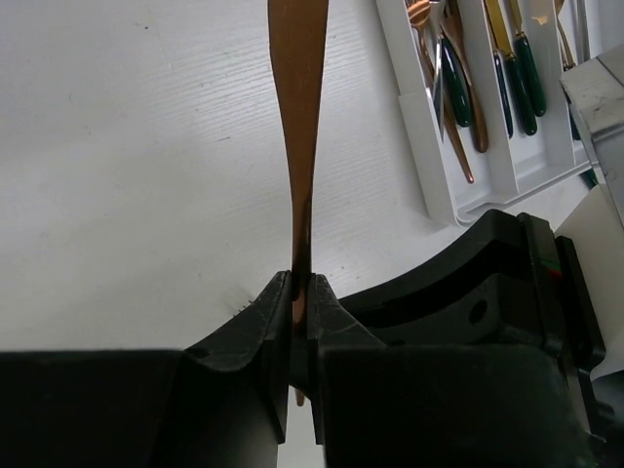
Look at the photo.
Camera-to-point (459,17) range? -> 34.6 centimeters
What's the distance from my viewpoint to point (115,310)? -> 30.4 centimeters
Find the depth of point (351,16). -> 32.0 centimeters
